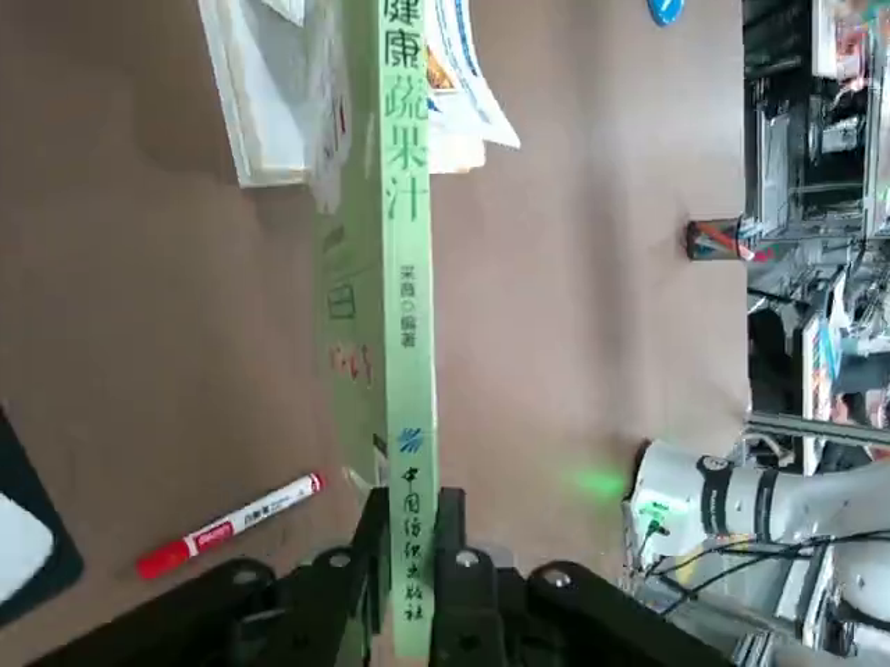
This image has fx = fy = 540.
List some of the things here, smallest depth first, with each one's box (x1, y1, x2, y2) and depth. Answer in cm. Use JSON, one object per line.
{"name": "black mouse pad", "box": [0, 406, 83, 627], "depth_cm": 31.0}
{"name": "red and white marker", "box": [136, 472, 324, 579], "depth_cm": 36.9}
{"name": "pen holder", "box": [686, 217, 755, 261], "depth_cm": 102.7}

